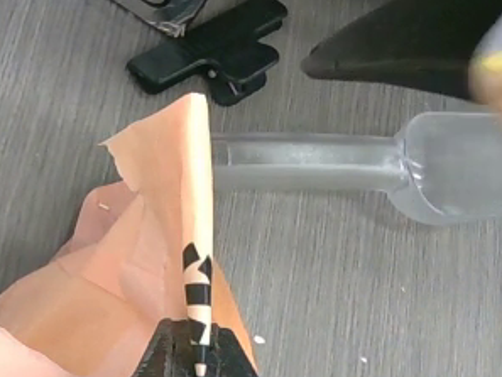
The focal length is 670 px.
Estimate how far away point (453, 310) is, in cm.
37.8
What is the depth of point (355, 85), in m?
0.386
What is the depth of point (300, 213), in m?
0.347
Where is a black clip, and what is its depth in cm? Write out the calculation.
Pixel: (223, 49)
Edge pixels: (200, 26), (238, 101)
Span in pixels = √((238 − 200)² + (101 − 26)²) = 84 px
Actual span ≈ 4.3 cm
Distance = focal length × actual span ÷ span in pixels = 670 × 4.3 ÷ 84 = 34.3 cm
